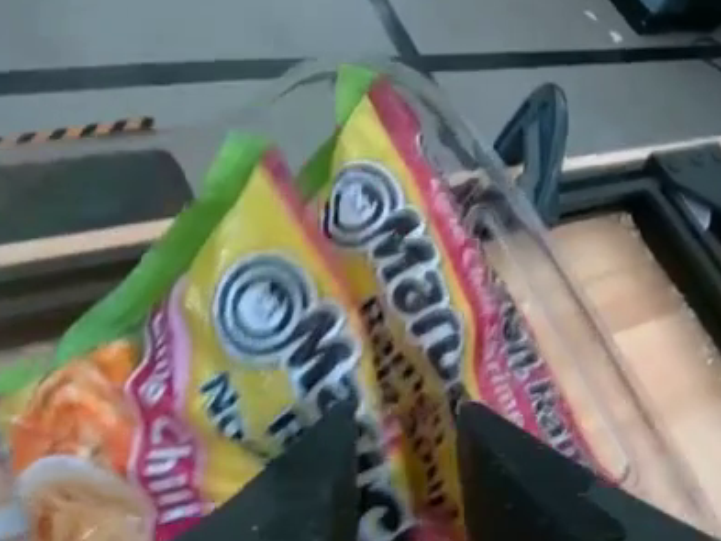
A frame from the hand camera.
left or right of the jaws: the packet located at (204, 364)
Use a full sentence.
Relative to the end effector, the packet located at (204, 364) falls on the left.
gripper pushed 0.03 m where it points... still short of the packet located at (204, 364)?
No
